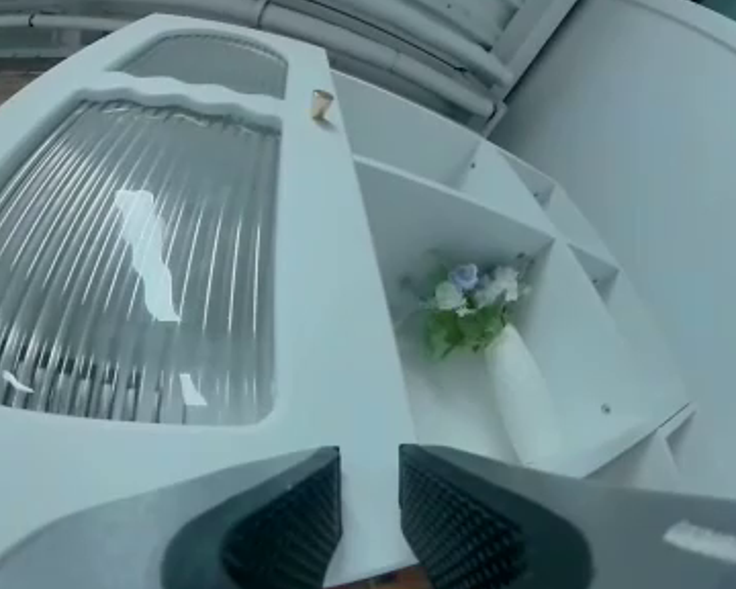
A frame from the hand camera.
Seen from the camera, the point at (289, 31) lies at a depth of 83.8 centimeters.
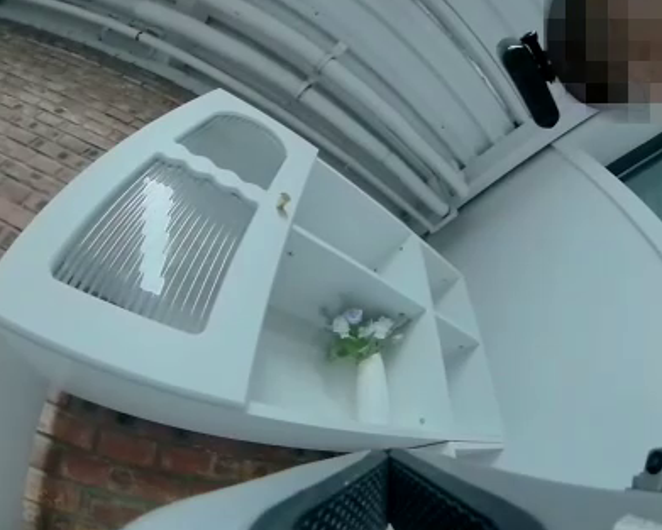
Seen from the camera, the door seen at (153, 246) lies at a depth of 29.1 centimeters.
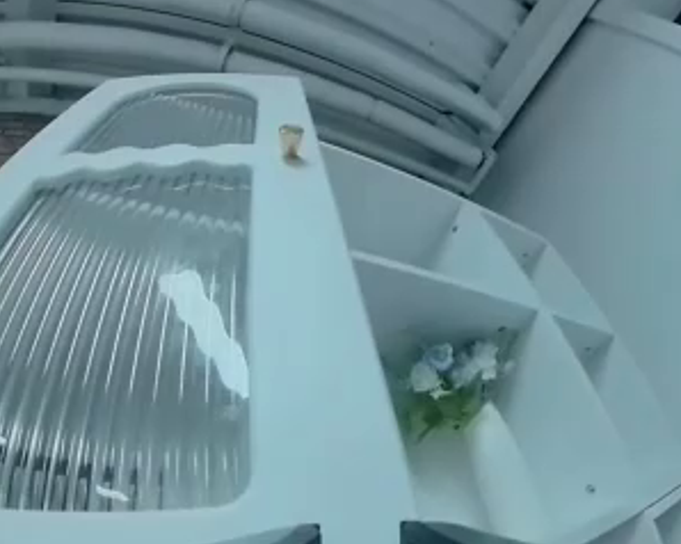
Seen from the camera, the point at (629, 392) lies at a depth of 54.3 centimeters.
